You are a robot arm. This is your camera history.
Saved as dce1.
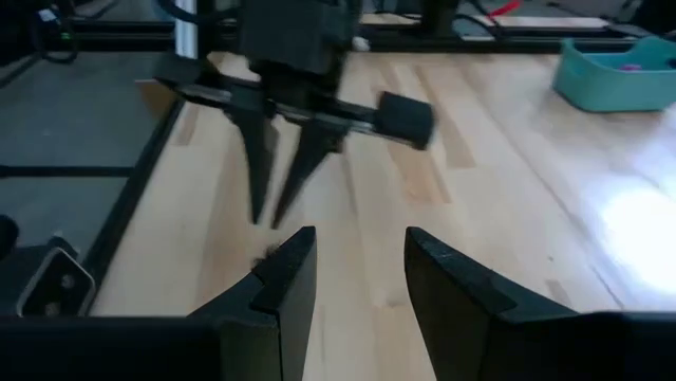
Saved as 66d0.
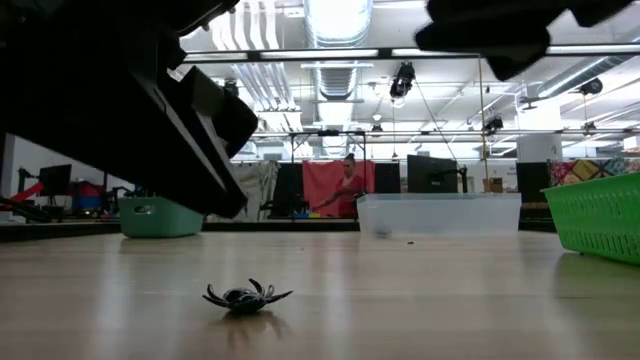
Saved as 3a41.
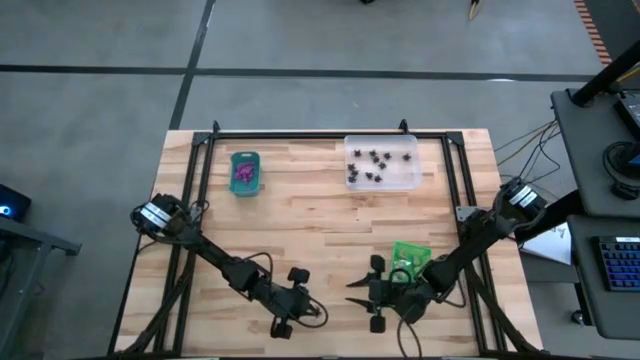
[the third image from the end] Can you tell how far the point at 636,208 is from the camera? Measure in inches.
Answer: 12.3
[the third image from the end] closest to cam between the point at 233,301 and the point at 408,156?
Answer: point at 233,301
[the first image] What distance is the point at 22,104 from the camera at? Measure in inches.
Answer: 61.3
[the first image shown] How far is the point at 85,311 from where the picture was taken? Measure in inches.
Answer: 8.5
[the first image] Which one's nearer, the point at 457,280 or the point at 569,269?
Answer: point at 457,280
